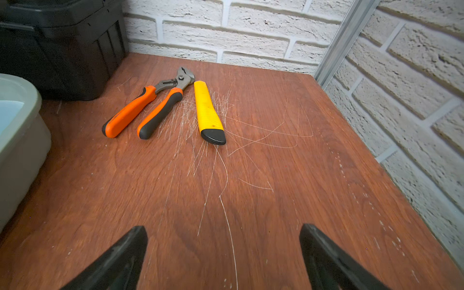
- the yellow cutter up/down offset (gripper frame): up by 20 mm
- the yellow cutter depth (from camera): 257 mm
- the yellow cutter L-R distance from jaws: left by 31 mm
